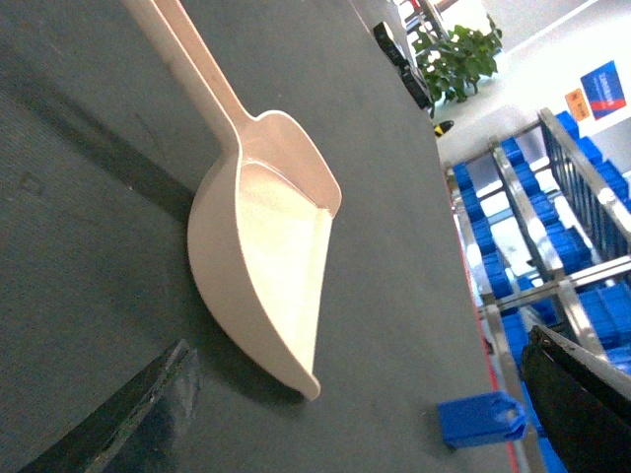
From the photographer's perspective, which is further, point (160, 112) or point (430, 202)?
point (430, 202)

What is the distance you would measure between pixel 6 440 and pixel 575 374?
8.42 inches

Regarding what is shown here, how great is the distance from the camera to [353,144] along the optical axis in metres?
0.681

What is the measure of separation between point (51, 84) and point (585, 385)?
0.307 metres

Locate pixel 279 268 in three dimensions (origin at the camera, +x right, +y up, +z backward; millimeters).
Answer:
(-42, -20, -357)

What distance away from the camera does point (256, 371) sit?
29.2 cm

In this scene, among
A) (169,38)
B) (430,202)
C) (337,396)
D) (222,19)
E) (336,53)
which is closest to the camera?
(169,38)

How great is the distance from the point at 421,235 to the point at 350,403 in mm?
500

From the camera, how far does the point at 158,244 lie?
0.864 ft

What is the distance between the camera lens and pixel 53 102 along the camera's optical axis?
0.240 m

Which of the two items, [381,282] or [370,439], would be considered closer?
[370,439]

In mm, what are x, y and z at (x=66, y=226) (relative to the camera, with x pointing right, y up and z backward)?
(-145, 11, -219)

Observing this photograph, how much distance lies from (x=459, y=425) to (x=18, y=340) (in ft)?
1.473

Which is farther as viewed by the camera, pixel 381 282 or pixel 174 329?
pixel 381 282

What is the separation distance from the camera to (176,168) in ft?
0.995

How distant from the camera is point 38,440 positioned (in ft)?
0.577

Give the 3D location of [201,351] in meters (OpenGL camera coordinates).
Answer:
(-0.082, -0.069, -0.259)

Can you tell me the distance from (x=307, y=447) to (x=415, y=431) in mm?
206

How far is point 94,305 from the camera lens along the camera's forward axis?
215 mm

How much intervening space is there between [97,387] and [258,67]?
1.378 feet

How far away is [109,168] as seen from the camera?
25.6 cm

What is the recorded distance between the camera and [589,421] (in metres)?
0.078

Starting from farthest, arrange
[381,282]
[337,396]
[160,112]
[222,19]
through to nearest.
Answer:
[381,282] → [222,19] → [337,396] → [160,112]
